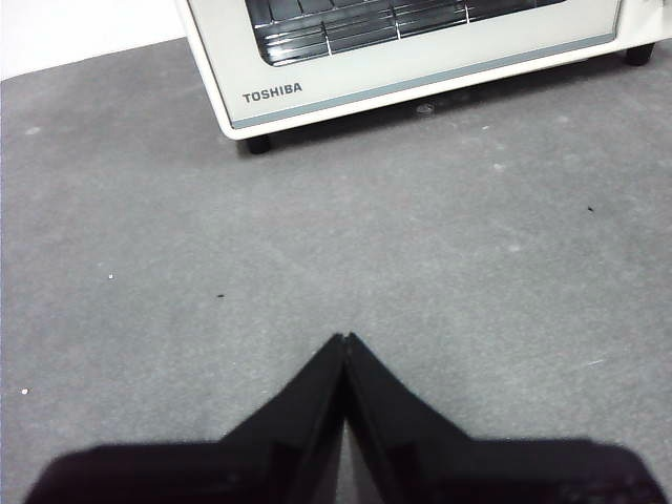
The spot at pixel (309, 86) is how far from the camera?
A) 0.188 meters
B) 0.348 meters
B)

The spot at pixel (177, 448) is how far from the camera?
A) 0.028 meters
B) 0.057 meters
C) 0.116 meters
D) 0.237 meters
B)

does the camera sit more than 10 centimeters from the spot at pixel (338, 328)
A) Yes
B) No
A)

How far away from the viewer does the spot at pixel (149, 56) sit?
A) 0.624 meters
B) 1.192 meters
A)

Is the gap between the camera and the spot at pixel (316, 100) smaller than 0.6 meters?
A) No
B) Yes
B)

